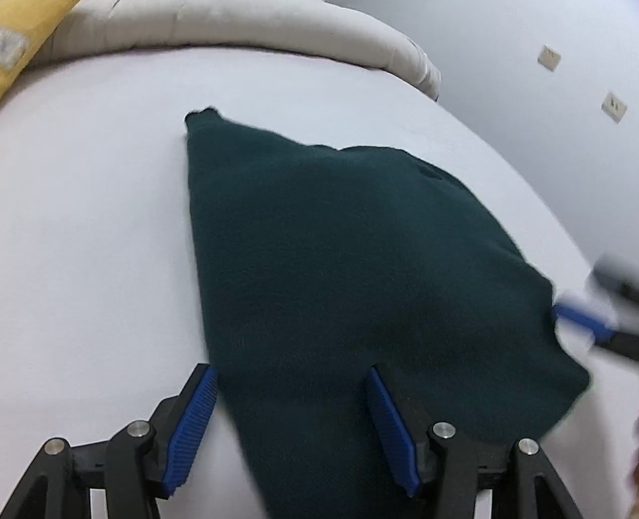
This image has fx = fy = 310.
Where in the image can you see the dark green garment?
356,292
What is the depth separation between pixel 253,463 and pixel 44,227, the farther of the two (millimeters)? No need to be exact.
44 millimetres
How far back from the lens is pixel 70,288 (millimeters)? No need to be exact.
146 millimetres
Looking at this photo, what's the depth of the white bed located at 38,267 (millimeters)? No need to be exact.
144 millimetres
